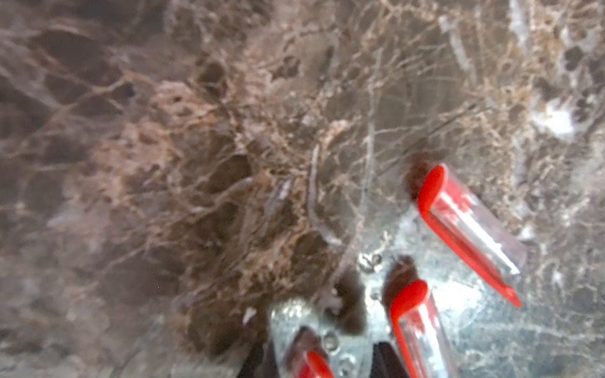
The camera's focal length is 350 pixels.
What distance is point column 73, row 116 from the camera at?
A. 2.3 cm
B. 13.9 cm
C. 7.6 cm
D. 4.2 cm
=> C.
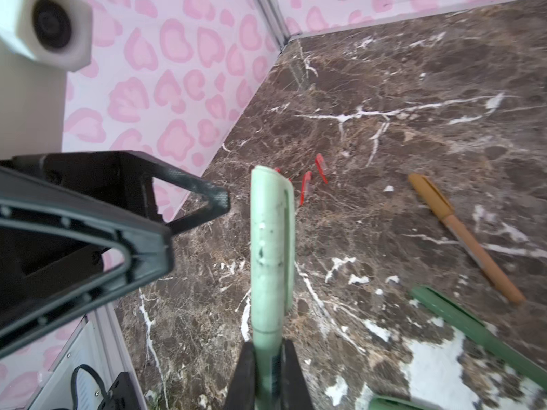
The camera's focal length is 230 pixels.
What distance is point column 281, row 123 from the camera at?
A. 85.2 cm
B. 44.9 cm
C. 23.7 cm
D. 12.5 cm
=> B.
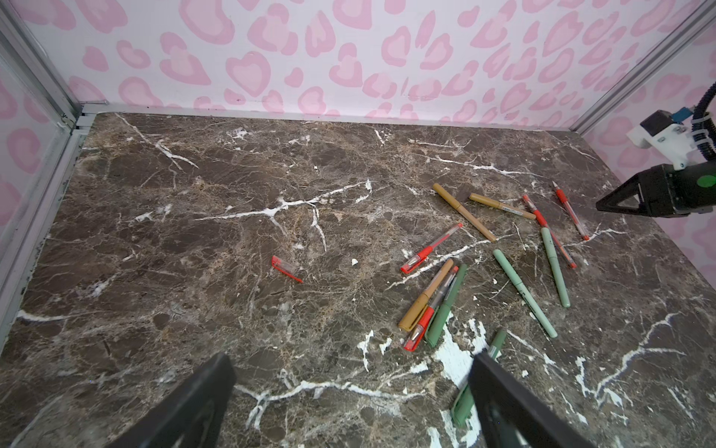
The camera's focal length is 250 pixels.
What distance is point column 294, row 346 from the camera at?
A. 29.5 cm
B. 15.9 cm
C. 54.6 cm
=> A.
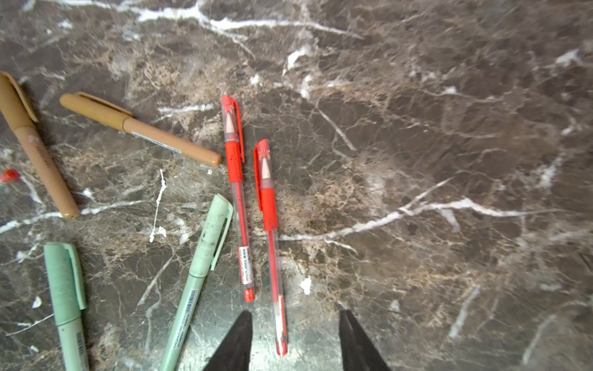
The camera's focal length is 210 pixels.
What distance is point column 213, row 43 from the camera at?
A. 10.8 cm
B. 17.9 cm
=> B.
